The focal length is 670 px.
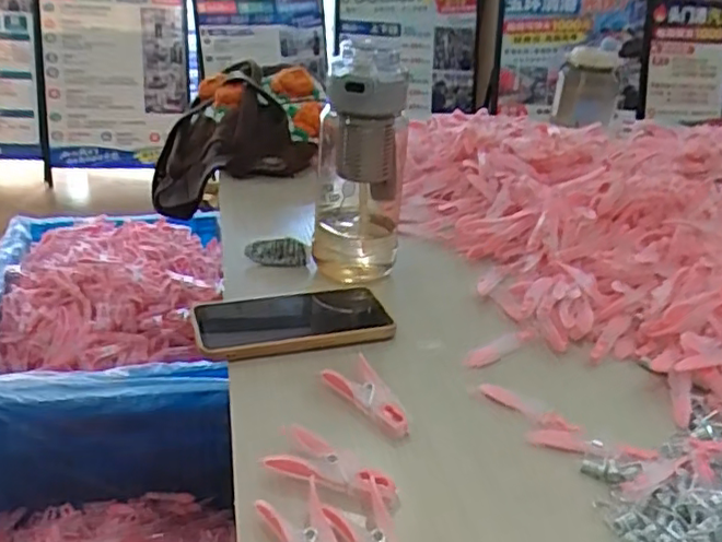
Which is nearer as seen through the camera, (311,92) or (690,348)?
(690,348)

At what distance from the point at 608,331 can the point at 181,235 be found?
3.467 feet

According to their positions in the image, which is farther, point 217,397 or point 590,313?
point 217,397

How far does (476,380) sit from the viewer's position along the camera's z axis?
500mm

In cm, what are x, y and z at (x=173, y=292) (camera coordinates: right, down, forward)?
(-35.1, 4.0, 126.2)

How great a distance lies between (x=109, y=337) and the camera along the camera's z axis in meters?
1.12

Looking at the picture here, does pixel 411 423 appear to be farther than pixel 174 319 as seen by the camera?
No

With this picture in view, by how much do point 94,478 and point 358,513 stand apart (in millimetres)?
774

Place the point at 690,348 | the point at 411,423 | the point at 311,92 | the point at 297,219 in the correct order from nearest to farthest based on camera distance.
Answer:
the point at 411,423 → the point at 690,348 → the point at 297,219 → the point at 311,92

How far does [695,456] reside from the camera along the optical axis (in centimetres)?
41.6

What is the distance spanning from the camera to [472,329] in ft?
1.87

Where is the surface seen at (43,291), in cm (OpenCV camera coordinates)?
(-57.5, 3.7, 121.9)

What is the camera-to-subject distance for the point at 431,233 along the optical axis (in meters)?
0.75

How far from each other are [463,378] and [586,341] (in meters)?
0.12

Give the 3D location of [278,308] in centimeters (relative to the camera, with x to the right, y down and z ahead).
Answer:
(-7.3, 3.3, 59.3)

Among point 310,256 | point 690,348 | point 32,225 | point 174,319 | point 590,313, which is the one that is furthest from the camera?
point 32,225

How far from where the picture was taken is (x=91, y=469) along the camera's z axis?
1.01 meters

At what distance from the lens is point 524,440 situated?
448 millimetres

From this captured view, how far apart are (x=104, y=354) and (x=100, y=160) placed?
1712 mm

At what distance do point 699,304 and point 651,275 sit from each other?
0.06 meters

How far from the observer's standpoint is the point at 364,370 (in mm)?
483

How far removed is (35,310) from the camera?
116.3cm

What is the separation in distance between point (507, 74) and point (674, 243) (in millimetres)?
2002
